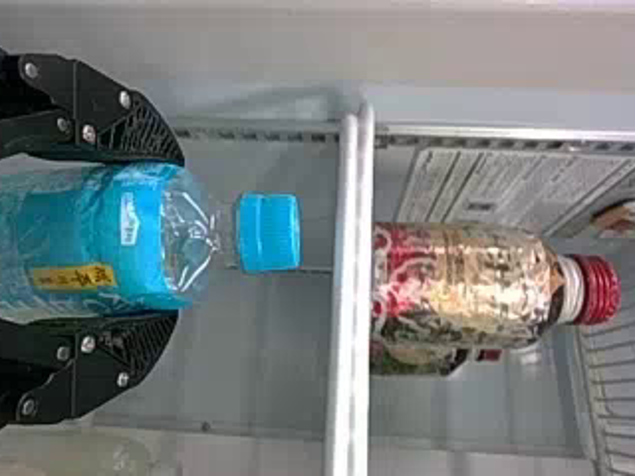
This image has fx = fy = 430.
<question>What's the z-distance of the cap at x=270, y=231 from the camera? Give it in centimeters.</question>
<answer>The cap at x=270, y=231 appears at a camera distance of 17.1 cm.</answer>
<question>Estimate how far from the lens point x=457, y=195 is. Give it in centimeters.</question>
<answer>The range from the camera to point x=457, y=195 is 32.7 cm.</answer>
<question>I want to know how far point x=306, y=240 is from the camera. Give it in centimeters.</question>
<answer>From the lens, point x=306, y=240 is about 43.7 cm away.</answer>
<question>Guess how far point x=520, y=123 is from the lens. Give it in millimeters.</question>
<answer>From the viewpoint of this photo, point x=520, y=123 is 242 mm away.</answer>
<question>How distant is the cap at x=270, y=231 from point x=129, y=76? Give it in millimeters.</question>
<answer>As the crow flies, point x=129, y=76 to the cap at x=270, y=231 is 129 mm.</answer>
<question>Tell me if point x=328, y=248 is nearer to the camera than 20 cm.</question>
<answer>No</answer>
